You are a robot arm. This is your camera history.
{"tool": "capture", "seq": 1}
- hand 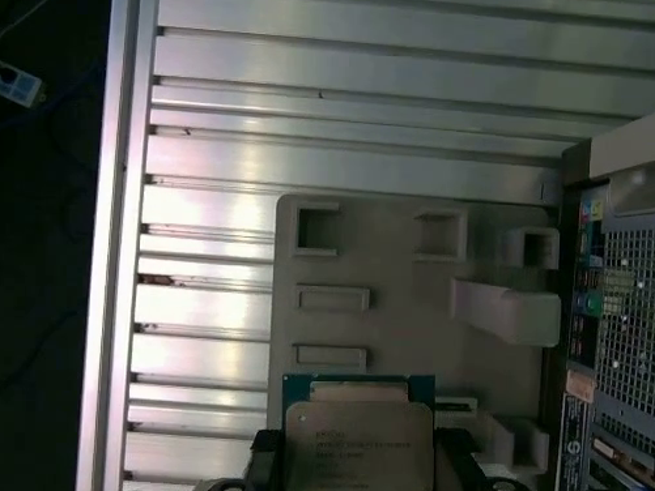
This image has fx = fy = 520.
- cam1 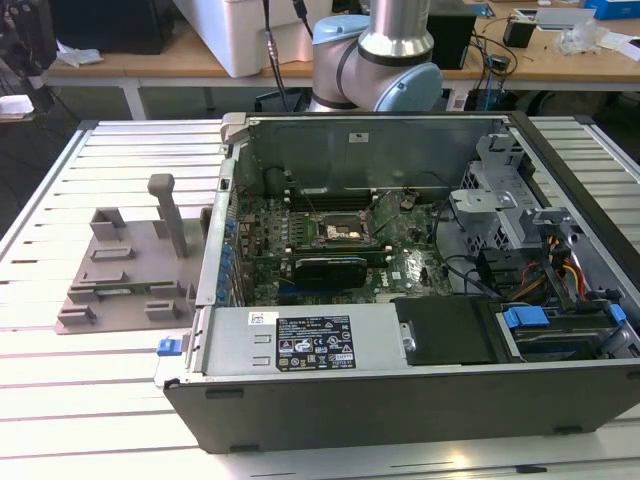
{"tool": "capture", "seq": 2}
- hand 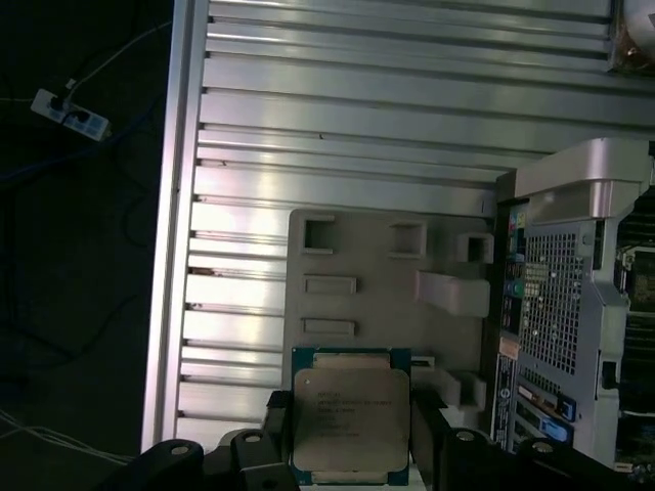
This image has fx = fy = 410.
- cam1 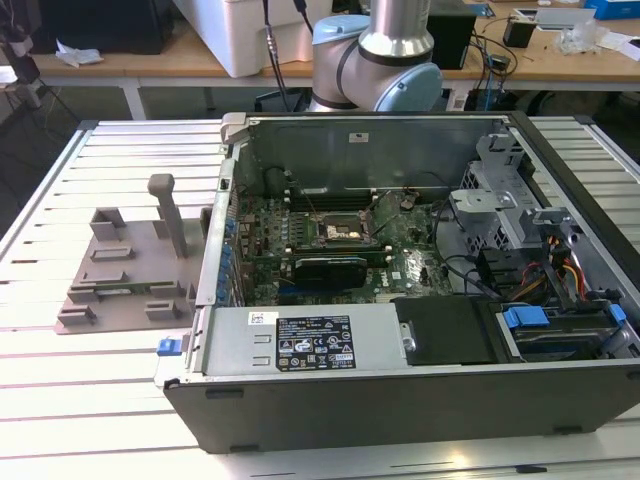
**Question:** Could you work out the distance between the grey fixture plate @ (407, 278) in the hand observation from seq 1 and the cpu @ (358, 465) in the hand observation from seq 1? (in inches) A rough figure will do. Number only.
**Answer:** 11

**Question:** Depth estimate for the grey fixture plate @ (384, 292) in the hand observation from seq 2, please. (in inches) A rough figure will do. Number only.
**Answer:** 17

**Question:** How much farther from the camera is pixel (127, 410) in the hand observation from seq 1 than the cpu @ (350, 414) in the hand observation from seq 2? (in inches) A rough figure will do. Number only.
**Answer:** 10

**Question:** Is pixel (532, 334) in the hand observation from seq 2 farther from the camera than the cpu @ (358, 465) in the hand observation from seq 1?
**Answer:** Yep.

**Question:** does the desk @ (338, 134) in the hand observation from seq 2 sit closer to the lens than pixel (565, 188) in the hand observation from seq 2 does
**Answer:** Nope.

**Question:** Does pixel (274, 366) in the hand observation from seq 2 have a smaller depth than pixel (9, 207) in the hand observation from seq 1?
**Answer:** Yep.

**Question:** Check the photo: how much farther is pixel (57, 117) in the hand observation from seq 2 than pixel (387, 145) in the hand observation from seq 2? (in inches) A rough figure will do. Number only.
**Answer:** 30

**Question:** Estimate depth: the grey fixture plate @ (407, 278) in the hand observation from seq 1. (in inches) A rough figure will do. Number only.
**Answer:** 16

